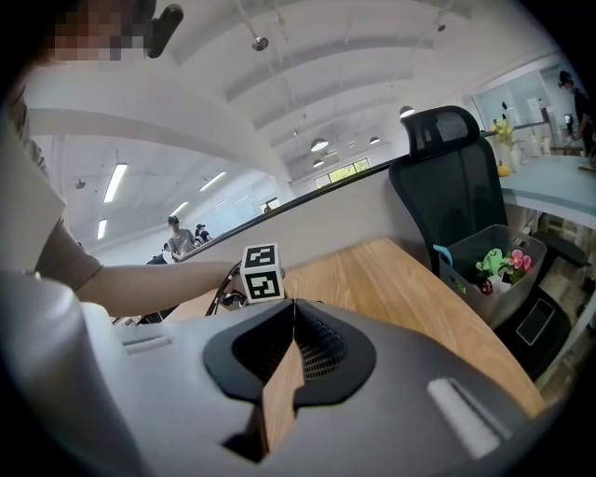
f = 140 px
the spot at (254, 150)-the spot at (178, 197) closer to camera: spot at (254, 150)
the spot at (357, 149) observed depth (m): 5.60
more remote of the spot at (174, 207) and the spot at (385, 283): spot at (174, 207)
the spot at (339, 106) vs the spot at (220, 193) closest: spot at (339, 106)
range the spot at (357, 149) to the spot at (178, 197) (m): 8.57
